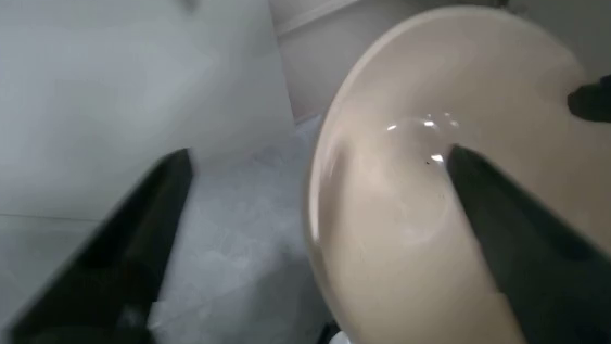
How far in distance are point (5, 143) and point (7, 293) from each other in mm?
254

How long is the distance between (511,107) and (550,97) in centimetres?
1.7

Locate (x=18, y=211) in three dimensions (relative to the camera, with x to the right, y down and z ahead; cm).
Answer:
(-37.4, 5.1, 44.8)

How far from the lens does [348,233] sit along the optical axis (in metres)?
0.18

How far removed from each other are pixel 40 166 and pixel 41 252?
0.23 meters

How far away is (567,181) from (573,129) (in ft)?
0.09

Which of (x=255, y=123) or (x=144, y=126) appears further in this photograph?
(x=255, y=123)

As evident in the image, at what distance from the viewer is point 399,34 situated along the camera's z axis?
0.451ft

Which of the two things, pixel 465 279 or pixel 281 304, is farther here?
pixel 281 304

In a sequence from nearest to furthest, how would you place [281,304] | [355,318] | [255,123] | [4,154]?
[355,318] < [4,154] < [255,123] < [281,304]

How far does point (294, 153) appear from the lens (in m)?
0.80

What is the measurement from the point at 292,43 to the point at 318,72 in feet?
0.26

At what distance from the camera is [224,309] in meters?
0.74

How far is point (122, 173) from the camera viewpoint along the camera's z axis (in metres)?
0.49

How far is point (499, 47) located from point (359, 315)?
5.34 inches

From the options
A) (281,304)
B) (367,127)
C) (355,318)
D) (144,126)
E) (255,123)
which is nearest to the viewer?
(355,318)

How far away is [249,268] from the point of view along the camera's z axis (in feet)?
2.48

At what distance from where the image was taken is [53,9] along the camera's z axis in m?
0.21

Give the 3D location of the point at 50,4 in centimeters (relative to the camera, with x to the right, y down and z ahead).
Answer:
(-15.2, -9.9, 20.5)

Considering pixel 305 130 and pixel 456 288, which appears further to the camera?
pixel 305 130

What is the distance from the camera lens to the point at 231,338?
0.73 m

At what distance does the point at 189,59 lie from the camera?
0.32 m

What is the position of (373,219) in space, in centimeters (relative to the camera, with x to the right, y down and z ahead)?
(3.6, 2.6, 19.1)
